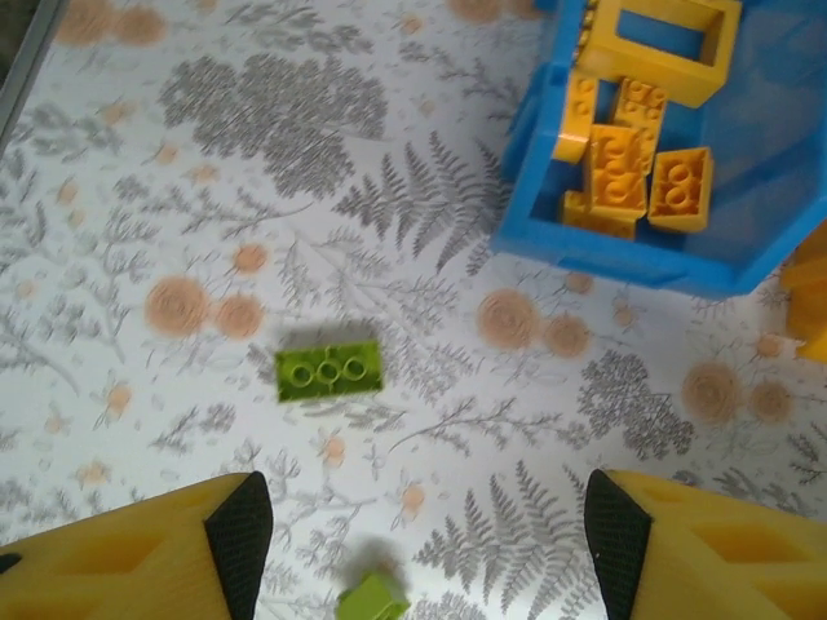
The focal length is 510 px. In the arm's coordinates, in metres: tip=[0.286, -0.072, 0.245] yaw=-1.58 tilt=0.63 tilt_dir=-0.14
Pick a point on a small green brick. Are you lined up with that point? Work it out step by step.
Small green brick: at (337, 368)
Spot straight below the gripper: (391, 427)
Offset right in the image ≈ -0.032 m
Offset up in the image ≈ 0.037 m
Image right, in the arm's axes = (cos(yaw), sin(yaw)) = (cos(-1.58), sin(-1.58)) = (-0.009, -1.000)
Image up, in the arm's axes = (-sin(yaw), cos(yaw)) = (1.000, -0.009)
Move = offset right × image right + offset up × image up = -0.032 × (-0.009, -1.000) + 0.037 × (1.000, -0.009) = (0.037, 0.032) m
Target = tip + move = (0.286, -0.072) + (0.037, 0.032) = (0.323, -0.040) m
Length of the move = √(0.037² + 0.032²) = 0.049 m
Lined up (within 0.02 m)? 0.049 ≥ 0.02, so no
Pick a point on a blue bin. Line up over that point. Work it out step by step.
Blue bin: at (763, 123)
Spot straight below the gripper: (391, 427)
Offset right in the image ≈ 0.217 m
Offset up in the image ≈ 0.176 m
Image right, in the arm's axes = (cos(yaw), sin(yaw)) = (cos(-1.58), sin(-1.58)) = (-0.009, -1.000)
Image up, in the arm's axes = (-sin(yaw), cos(yaw)) = (1.000, -0.009)
Move = offset right × image right + offset up × image up = 0.217 × (-0.009, -1.000) + 0.176 × (1.000, -0.009) = (0.174, -0.219) m
Target = tip + move = (0.286, -0.072) + (0.174, -0.219) = (0.460, -0.291) m
Length of the move = √(0.174² + (-0.219)²) = 0.280 m
Lined up to begin with (within 0.02 m)? 0.280 ≥ 0.02, so no
